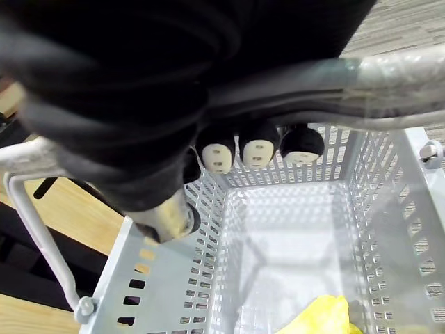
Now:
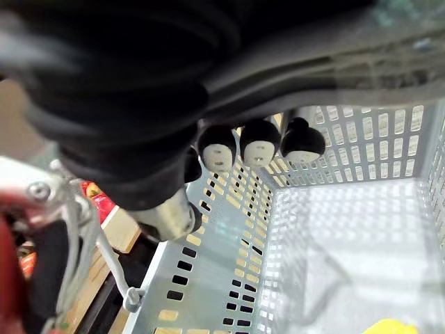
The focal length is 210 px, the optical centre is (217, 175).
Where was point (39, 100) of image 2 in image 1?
on the gripper
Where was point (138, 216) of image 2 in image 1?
on the gripper
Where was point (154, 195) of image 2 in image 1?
on the gripper
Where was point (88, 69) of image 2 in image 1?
on the gripper
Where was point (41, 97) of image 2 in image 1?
on the gripper
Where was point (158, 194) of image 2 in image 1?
on the gripper
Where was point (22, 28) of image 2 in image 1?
on the gripper
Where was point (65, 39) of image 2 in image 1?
on the gripper
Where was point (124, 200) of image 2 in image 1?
on the gripper
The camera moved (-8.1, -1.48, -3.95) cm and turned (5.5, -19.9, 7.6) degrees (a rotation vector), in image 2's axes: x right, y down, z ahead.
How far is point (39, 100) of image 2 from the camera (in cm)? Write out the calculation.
Match in image 1: it moves with the camera, so can't triangulate
Estimated depth ~ 4.8 cm
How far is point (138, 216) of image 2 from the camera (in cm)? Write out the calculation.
Match in image 1: it moves with the camera, so can't triangulate
Estimated depth ~ 8.2 cm
